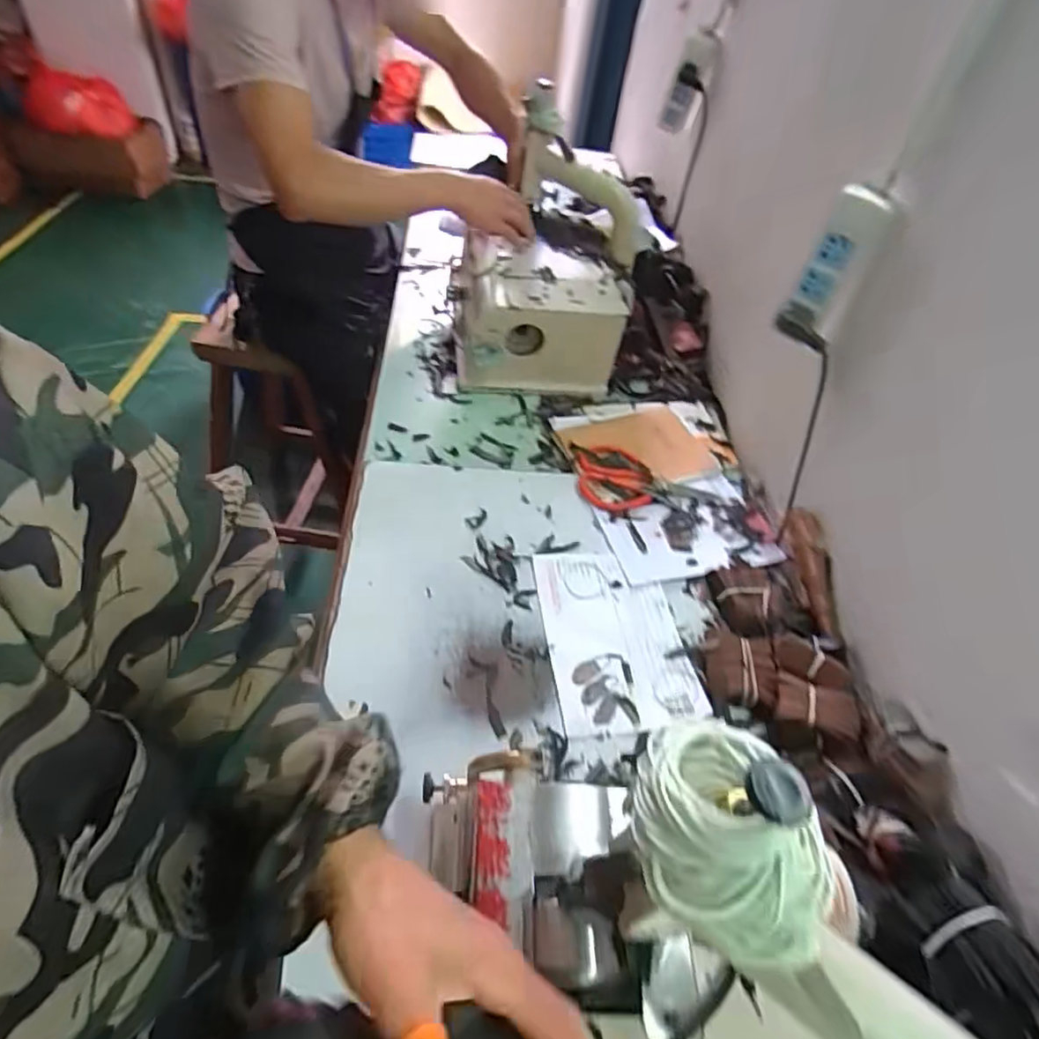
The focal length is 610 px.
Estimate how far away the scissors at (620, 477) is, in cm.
82.1
